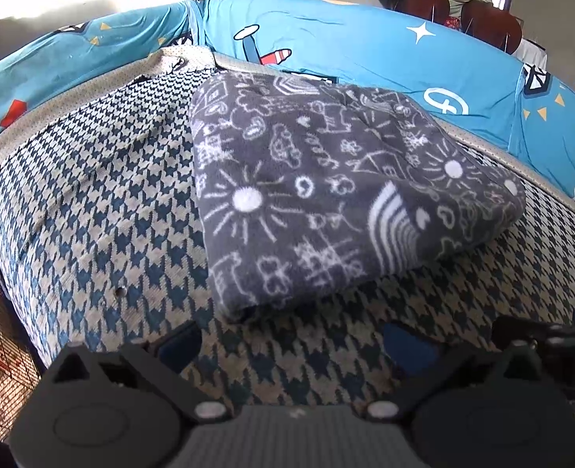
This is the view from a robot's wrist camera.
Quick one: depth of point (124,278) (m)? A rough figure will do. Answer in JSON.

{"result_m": 0.19}

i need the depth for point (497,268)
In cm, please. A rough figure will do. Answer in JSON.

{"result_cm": 22}

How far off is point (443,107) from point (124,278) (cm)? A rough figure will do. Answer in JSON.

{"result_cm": 49}

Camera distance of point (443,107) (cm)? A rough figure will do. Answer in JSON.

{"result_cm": 40}

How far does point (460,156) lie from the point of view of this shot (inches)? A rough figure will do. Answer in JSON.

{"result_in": 9}

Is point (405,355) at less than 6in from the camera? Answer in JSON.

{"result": true}

